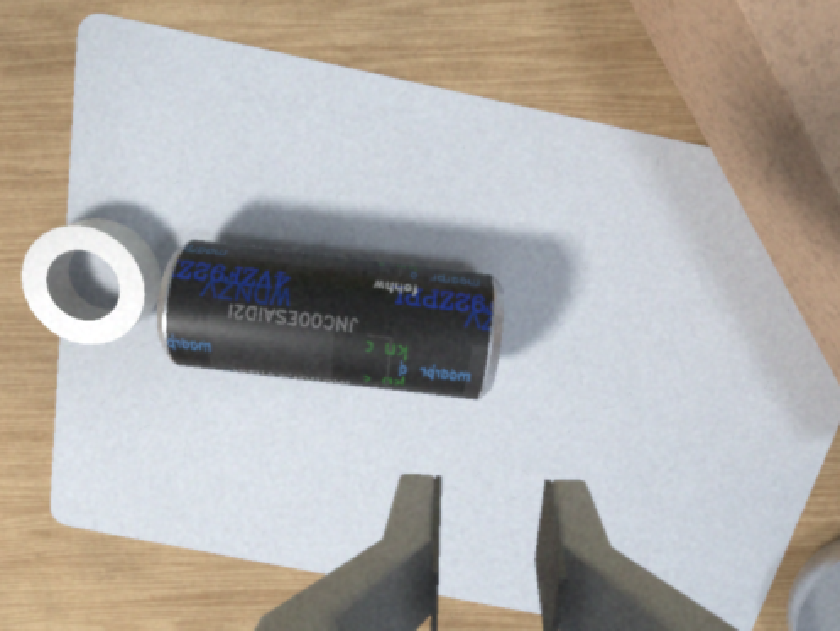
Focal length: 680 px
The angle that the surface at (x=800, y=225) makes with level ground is 90 degrees.
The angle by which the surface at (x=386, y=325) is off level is 18 degrees.
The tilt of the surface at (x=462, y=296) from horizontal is 53 degrees.
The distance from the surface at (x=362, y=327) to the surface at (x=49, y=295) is 14.3 centimetres.
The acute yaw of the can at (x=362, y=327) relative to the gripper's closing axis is 6 degrees.
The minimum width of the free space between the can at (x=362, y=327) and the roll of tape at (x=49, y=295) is 1.7 centimetres.
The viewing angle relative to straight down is 17 degrees.
